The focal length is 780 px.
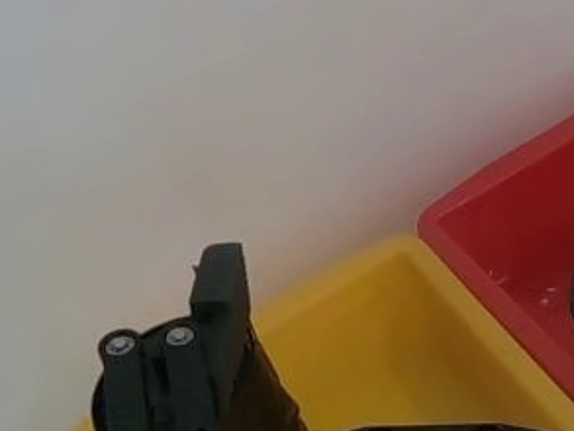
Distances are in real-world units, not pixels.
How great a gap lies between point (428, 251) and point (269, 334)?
0.268ft

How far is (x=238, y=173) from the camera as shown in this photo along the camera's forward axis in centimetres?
36.4

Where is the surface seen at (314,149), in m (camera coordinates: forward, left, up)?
(0.373, -0.014, 0.032)

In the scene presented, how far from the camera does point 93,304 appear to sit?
37.1 cm

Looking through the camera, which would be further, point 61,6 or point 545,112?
point 545,112

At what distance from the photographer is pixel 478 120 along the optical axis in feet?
1.320

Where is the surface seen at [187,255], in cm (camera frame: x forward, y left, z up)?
(37.6, 4.6, -1.8)

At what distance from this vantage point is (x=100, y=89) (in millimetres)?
319

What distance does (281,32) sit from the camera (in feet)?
1.097

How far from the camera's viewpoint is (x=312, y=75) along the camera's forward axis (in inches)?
13.83

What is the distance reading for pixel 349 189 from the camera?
0.393 meters

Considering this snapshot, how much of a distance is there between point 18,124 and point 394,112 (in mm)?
170

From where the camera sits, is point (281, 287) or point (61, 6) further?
point (281, 287)

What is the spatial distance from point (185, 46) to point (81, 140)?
5.7 cm

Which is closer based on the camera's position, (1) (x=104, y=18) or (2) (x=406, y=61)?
(1) (x=104, y=18)

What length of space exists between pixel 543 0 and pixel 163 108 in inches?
7.84

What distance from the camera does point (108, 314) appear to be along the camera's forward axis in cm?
37.6

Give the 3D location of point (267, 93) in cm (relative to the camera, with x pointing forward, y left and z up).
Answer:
(34.7, 0.8, 5.5)

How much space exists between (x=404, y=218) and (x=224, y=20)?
0.153m

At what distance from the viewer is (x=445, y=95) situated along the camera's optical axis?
386 millimetres

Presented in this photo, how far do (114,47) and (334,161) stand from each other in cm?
11.9
